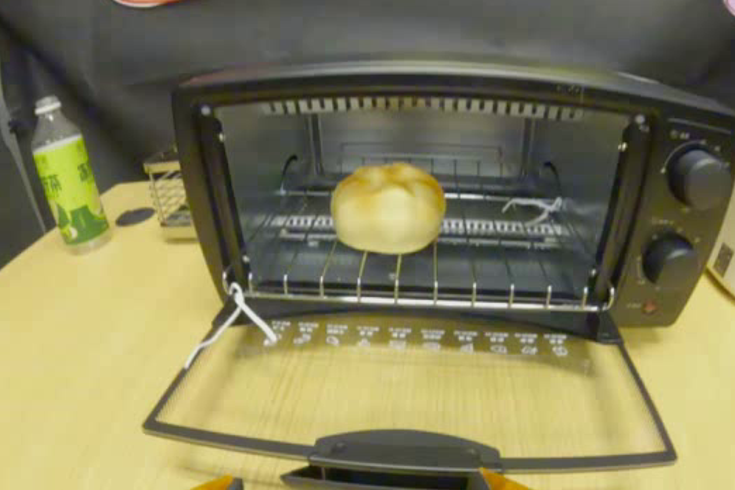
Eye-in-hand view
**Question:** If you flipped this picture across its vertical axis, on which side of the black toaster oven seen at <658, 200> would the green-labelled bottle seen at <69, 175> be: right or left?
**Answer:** Right.

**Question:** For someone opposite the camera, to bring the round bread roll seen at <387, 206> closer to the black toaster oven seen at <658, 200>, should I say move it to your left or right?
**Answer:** Left.

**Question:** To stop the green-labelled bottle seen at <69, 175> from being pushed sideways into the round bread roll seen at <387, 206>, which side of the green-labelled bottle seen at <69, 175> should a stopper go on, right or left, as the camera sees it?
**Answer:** Right.

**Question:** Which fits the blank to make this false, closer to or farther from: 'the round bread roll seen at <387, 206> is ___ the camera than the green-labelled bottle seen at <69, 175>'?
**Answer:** Farther from.

